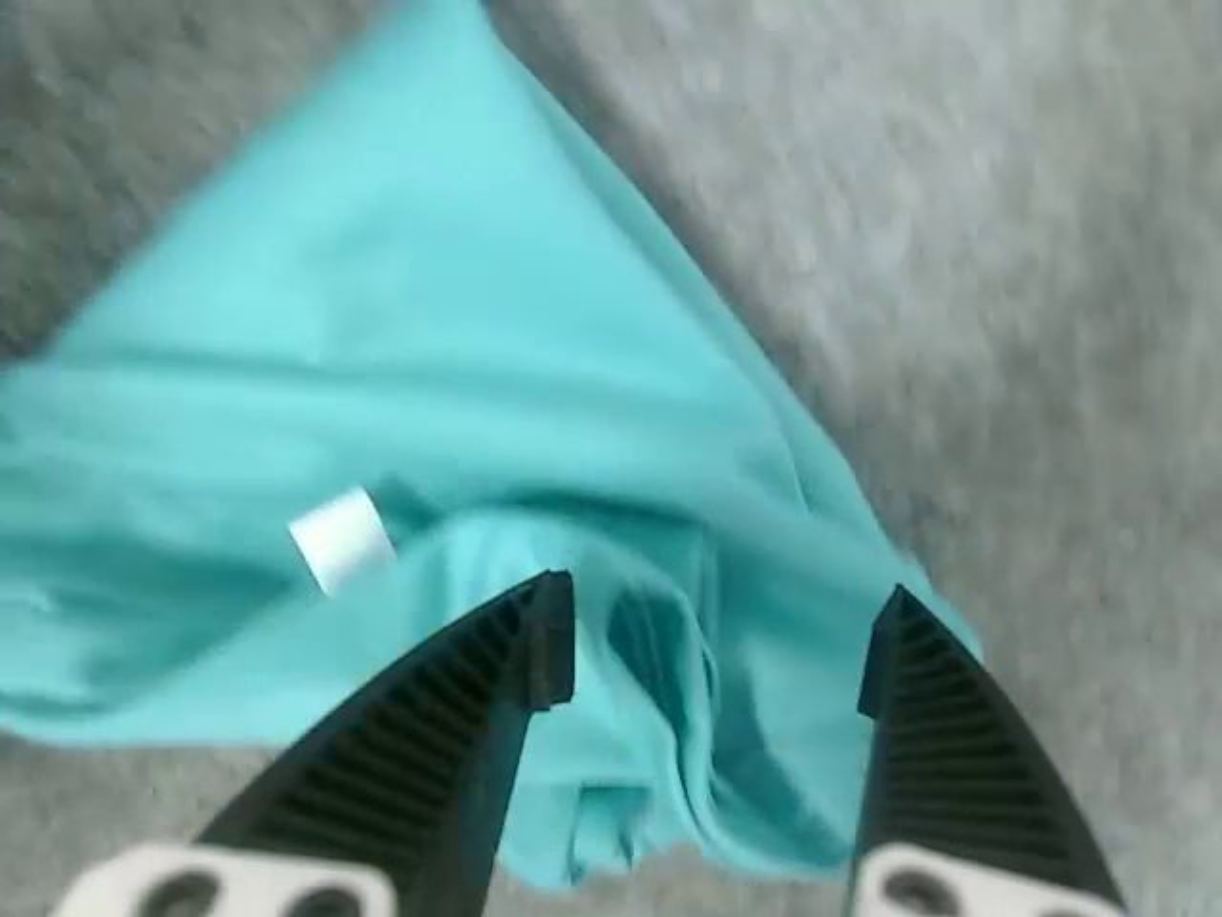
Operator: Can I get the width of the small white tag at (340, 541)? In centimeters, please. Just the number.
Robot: 1.7
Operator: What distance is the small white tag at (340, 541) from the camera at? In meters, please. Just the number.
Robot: 0.159
